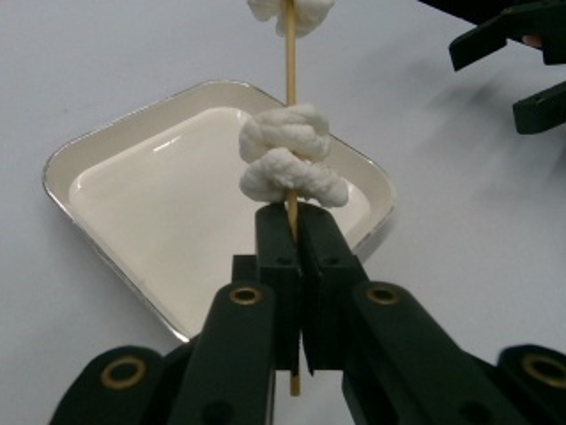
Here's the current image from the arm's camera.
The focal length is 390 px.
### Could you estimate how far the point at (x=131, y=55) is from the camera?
0.299 metres

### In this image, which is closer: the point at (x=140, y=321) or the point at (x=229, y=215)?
the point at (x=140, y=321)

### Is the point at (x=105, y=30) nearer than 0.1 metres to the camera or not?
no

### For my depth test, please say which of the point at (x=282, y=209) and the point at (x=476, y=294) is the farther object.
the point at (x=476, y=294)

